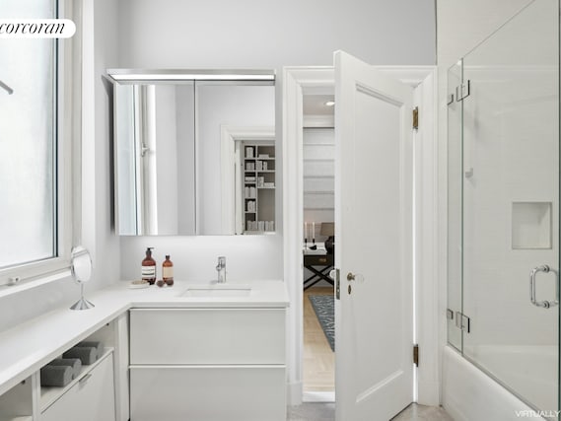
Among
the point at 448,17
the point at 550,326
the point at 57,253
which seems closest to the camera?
the point at 550,326

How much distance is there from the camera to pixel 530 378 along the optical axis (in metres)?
1.75

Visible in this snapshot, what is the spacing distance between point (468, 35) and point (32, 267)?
106 inches

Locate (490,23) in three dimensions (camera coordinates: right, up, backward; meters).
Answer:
(1.26, 1.13, -2.43)

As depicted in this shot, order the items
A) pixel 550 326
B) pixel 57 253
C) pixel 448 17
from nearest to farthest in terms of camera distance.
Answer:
pixel 550 326 → pixel 57 253 → pixel 448 17

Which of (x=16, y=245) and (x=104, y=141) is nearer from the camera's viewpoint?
(x=16, y=245)

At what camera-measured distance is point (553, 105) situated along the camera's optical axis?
65.9 inches

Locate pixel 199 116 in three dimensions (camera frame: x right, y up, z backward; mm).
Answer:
(-481, 558, -2418)

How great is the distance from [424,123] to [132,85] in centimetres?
176

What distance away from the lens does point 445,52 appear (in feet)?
8.05

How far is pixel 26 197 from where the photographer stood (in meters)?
1.83

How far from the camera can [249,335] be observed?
1.97 meters

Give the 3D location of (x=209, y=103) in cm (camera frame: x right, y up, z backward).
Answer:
(-42, 64, -242)

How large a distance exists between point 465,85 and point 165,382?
2.20 meters

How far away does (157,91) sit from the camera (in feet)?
7.91

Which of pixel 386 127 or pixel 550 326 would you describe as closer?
pixel 550 326

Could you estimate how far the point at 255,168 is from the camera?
8.00 ft

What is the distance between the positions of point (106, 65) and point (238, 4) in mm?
868

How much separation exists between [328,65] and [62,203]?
170cm

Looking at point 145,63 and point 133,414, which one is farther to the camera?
point 145,63

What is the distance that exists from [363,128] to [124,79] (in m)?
1.42

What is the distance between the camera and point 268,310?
6.45 ft

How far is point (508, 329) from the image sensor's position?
1.93m
